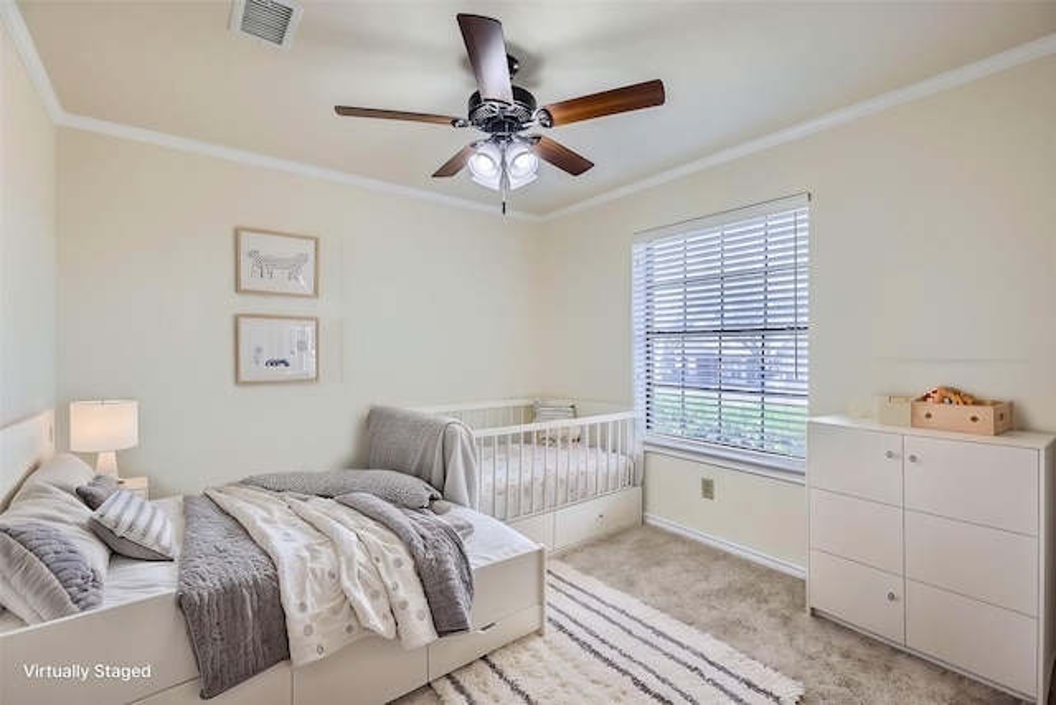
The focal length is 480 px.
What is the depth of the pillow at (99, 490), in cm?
182.7
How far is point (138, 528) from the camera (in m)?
1.670
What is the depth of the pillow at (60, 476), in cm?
195.3
